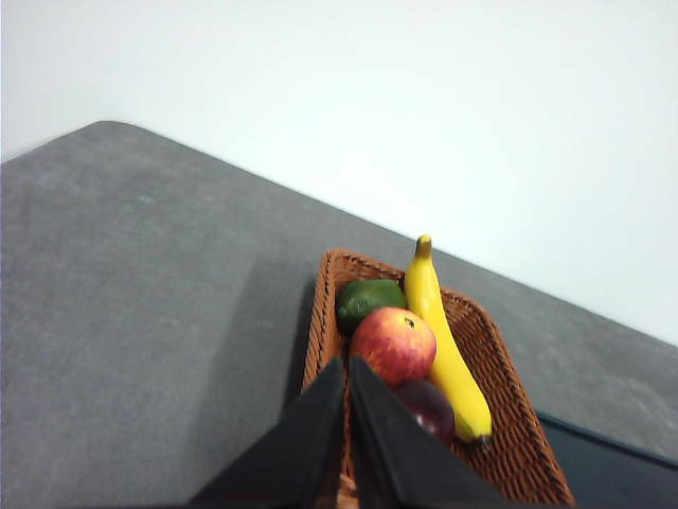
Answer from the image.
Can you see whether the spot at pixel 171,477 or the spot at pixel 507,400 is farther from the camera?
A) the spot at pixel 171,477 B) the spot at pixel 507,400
B
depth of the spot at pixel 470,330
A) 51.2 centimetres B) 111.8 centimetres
A
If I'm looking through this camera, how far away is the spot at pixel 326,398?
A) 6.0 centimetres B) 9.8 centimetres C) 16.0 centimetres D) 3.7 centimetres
B
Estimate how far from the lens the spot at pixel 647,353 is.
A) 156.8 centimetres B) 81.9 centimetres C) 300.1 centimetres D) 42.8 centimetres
B
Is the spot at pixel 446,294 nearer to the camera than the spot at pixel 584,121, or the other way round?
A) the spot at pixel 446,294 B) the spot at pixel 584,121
A
